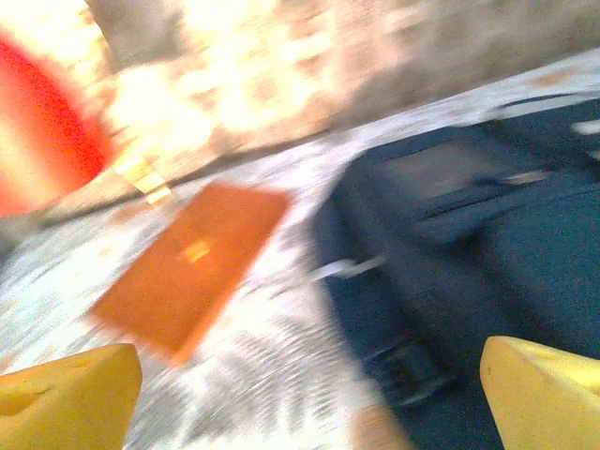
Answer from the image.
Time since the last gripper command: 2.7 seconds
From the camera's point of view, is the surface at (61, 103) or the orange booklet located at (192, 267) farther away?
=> The orange booklet located at (192, 267)
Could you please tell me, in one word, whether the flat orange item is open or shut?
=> Shut
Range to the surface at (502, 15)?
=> 51.3 cm
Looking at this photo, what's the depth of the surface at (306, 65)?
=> 48.4 cm
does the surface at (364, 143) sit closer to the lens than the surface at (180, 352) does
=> No
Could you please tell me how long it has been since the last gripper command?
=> It has been 2.7 seconds since the last gripper command.
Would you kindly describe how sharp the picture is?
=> The picture is quite blurry, as if the camera was moving when it was taken.
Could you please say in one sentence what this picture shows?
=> A flat orange rectangular item and a dark blue fabric item with straps lie on a pale surface, with yellow gripper fingertips at the lower corners and a bright red object at the upper left.
